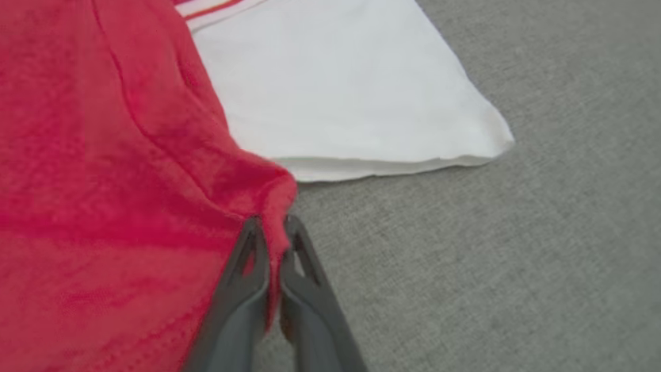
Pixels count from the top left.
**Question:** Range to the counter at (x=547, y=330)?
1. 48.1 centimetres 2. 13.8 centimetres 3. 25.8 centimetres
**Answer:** 2. 13.8 centimetres

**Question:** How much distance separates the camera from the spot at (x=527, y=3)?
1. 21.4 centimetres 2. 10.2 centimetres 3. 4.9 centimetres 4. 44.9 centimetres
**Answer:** 1. 21.4 centimetres

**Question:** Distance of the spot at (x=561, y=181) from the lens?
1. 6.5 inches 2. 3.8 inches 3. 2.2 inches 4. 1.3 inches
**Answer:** 1. 6.5 inches

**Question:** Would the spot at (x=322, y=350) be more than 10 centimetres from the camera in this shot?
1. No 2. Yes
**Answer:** 1. No

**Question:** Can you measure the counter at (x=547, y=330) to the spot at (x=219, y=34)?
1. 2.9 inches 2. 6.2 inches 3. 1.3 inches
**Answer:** 2. 6.2 inches

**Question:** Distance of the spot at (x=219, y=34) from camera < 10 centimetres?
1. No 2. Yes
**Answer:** 1. No

